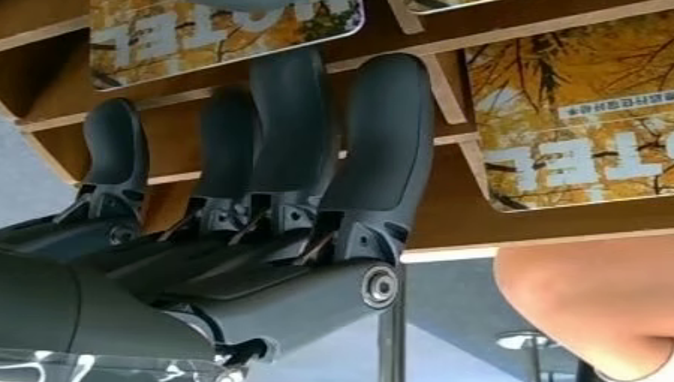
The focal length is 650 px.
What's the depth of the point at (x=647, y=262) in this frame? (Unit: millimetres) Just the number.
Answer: 400
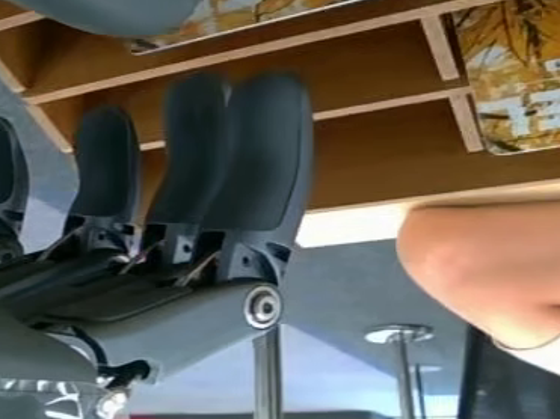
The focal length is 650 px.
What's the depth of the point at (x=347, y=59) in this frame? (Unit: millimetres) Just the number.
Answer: 174
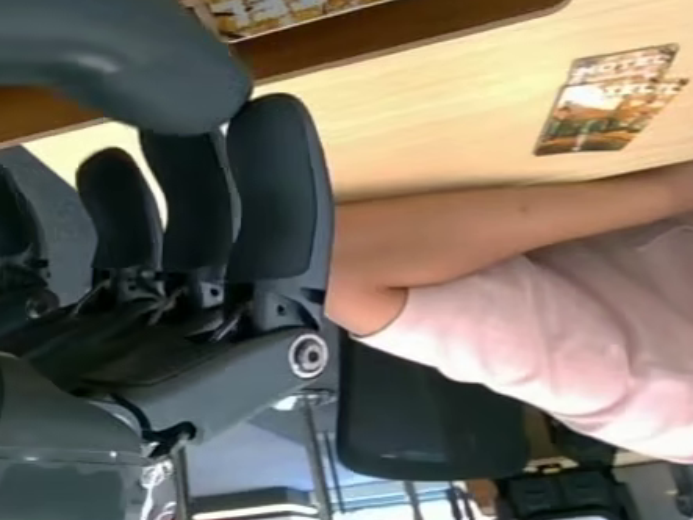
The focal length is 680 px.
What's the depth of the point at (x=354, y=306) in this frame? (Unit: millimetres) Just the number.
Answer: 497
